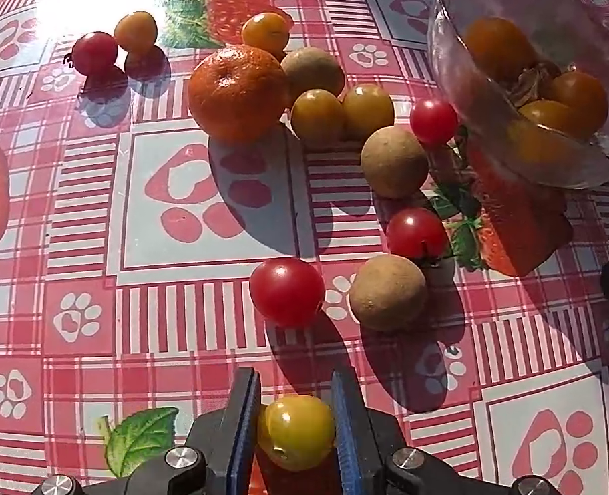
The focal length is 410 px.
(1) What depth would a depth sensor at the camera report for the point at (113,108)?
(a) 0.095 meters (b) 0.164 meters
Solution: b
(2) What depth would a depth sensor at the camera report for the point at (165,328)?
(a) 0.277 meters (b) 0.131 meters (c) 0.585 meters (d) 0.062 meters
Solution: b
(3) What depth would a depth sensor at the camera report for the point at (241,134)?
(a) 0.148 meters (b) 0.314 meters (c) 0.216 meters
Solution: a
